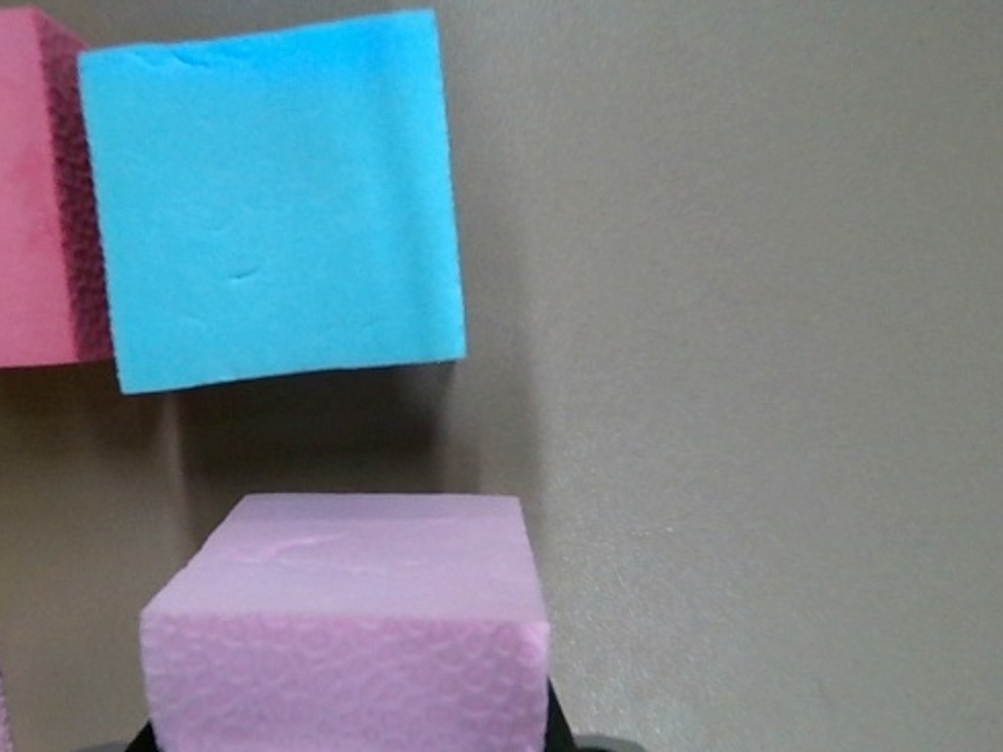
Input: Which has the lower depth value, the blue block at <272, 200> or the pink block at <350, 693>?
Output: That would be the pink block.
